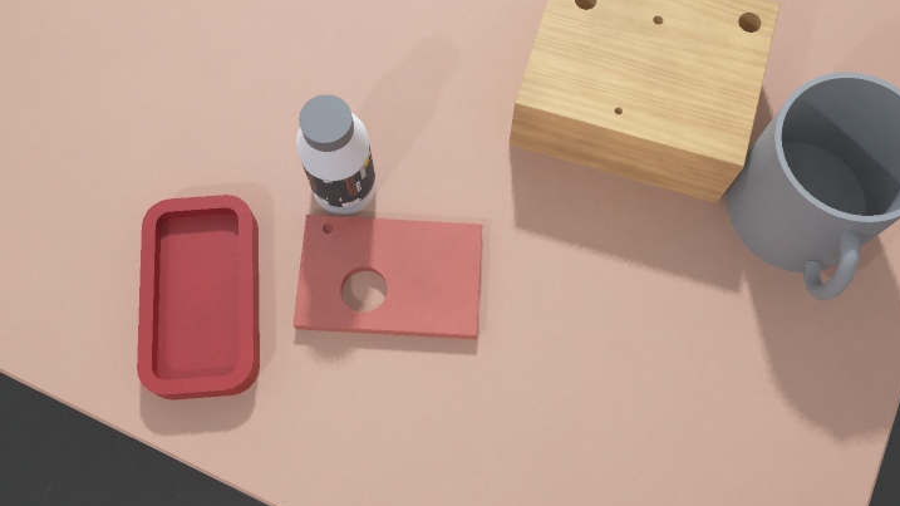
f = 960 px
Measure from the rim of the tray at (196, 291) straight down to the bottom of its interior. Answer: 1.2 cm
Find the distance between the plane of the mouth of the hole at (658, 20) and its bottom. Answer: 0.6 cm
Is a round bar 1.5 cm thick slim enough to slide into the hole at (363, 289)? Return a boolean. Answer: true
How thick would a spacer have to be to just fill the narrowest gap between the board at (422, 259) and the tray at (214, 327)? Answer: 2.3 cm
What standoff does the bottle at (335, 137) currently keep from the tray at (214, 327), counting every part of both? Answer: 4.0 cm
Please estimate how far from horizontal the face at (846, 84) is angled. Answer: 90°
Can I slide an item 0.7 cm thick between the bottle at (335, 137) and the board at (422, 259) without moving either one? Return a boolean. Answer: false
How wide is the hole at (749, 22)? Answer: 1.5 cm
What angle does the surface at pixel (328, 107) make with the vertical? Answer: 90°
